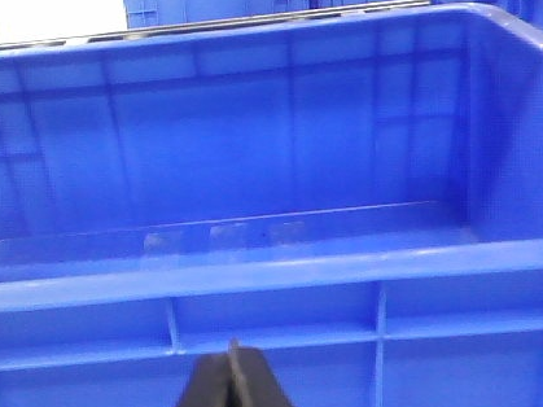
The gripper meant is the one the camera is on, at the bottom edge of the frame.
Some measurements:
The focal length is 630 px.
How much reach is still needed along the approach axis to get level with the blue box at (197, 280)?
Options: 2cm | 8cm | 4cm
8cm

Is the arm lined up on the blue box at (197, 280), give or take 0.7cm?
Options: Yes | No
No

